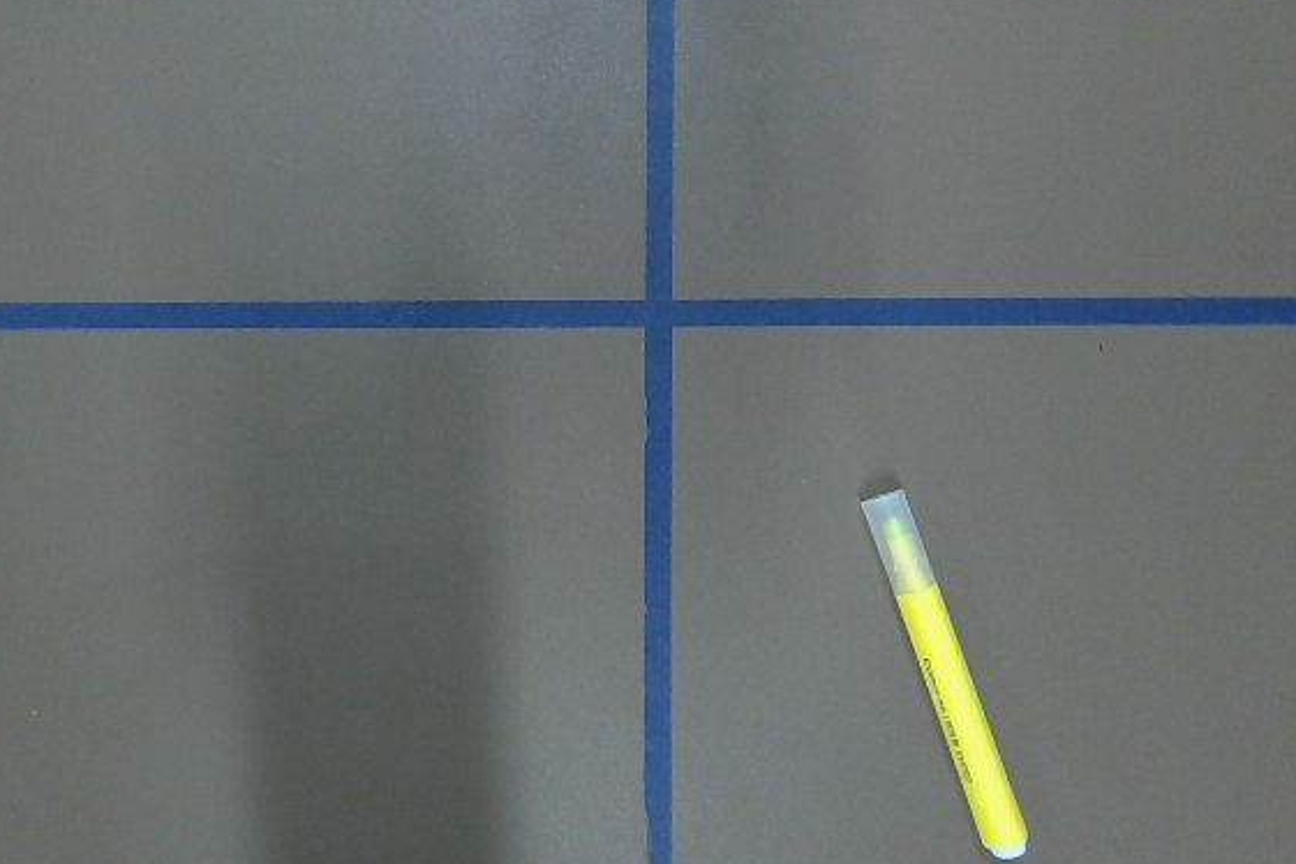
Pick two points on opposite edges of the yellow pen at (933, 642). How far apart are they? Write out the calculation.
Real size ≈ 13.5 cm
Edges: (880, 496), (1013, 859)
Apparent size = √((1013 - 880)² + (859 - 496)²) = 387 px
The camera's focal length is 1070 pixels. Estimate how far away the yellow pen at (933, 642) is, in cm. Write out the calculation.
Distance = focal length × real size / apparent size = 1070 × 13.5 / 387 = 37.3 cm
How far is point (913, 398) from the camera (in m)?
0.389
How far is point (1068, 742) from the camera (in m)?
0.384
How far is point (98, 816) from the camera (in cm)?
39.8
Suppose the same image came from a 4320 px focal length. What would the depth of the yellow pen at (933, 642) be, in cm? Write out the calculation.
Distance = focal length × real size / apparent size = 4320 × 13.5 / 387 = 150.7 cm
